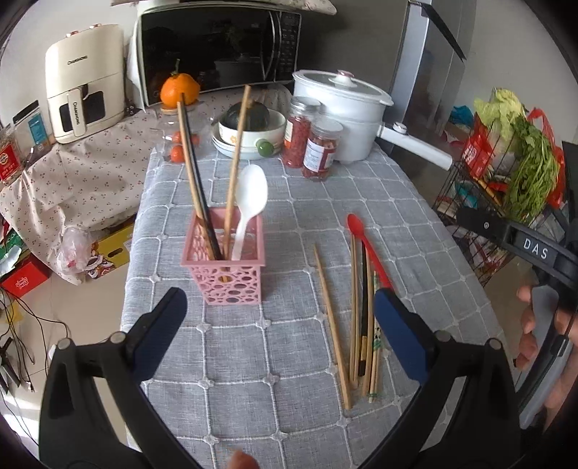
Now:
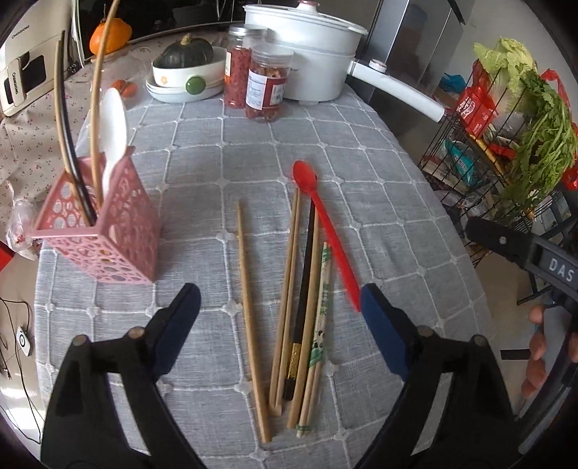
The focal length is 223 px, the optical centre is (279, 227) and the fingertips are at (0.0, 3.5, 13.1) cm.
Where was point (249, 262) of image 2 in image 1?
[328, 286]
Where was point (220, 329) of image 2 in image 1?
[314, 331]
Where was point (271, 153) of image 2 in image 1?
[329, 208]
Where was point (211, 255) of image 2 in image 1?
[301, 282]
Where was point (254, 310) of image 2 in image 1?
[334, 317]
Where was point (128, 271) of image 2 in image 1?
[249, 293]
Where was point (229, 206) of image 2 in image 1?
[307, 248]
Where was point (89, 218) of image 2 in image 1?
[214, 254]
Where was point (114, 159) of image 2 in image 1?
[249, 213]
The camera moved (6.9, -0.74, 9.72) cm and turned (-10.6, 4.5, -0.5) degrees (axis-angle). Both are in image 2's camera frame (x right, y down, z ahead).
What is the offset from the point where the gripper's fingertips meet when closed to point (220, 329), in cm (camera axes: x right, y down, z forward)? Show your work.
Match in image 1: (314, 331)
Lens distortion: too large to triangulate
Estimated depth ≈ 16.6 cm
Right of the camera ≈ -4.8 cm
Down from the camera ≈ 8.5 cm
Offset = (right, down, depth) - fingertips = (-4.8, 8.5, 16.6) - (0.0, 3.5, 13.1) = (-4.8, 5.0, 3.5) cm
If I closed now, would that point be between the fingertips? no
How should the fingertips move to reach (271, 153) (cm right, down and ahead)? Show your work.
Match in image 1: (329, 208)
Lens distortion: small
With the camera's turn undone = (329, 208) rotated by (10.6, -4.5, 0.5) degrees = (313, 166)
Disparity in x = 313 - 271 = 42 px
Pixels from centre = 313 - 279 = 34 px
Depth = (focal length * move right - pixels from centre * move ahead) / disparity = (223 * 6.9 - 34 * 9.72) / 42 = (1538.7 - 330.48) / 42 = 1208.22 / 42 = 28.8 cm
Right of the camera ≈ -1.1 cm
Down from the camera ≈ -9.9 cm
Offset = (right, down, depth) - fingertips = (-1.1, -9.9, 28.8) - (0.0, 3.5, 13.1) = (-1.1, -13.4, 15.7) cm
If I closed now, would that point be between the fingertips? no
